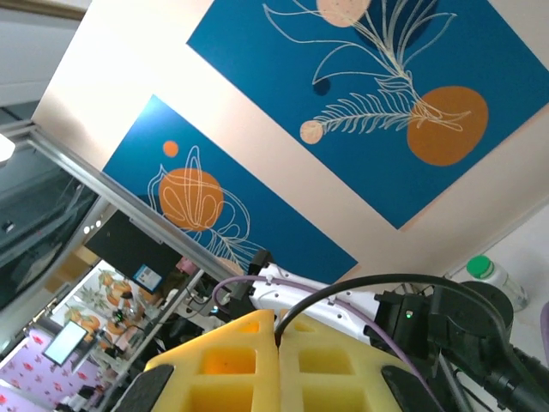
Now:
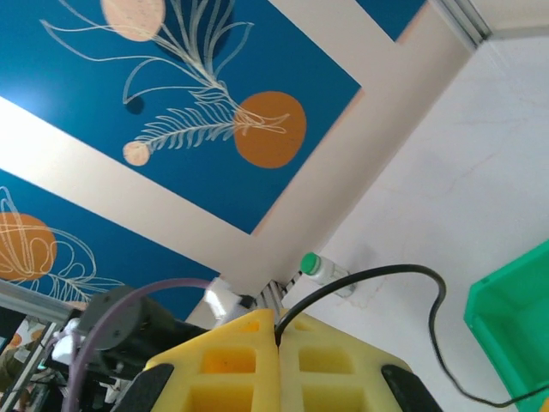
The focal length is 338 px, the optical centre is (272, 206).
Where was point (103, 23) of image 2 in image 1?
[313, 8]
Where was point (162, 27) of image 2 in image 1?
[365, 15]
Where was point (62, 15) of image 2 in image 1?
[280, 0]
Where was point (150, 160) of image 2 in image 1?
[321, 140]
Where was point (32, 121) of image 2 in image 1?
[232, 92]
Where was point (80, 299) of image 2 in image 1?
[228, 258]
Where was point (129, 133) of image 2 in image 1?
[309, 112]
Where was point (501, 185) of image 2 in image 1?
out of view
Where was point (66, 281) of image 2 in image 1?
[222, 239]
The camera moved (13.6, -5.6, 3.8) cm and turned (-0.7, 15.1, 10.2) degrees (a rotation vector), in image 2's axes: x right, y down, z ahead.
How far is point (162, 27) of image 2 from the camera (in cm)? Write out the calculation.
In image 1: (365, 15)
Lens distortion: small
Without the rotation = (365, 15) rotated by (0.7, -15.1, -10.2) degrees = (240, 9)
Disparity in x = 240 - 162 = 78 px
Pixels from centre = 240 - 272 = -32 px
Depth = (focal length * move right - pixels from centre * move ahead) / disparity = (338 * 13.6 - (-32) * 3.8) / 78 = (4596.8 - (-121.6)) / 78 = 4718.4 / 78 = 60.5 cm
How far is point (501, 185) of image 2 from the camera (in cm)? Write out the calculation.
In image 1: out of view, so can't triangulate
Depth: about 49.4 cm
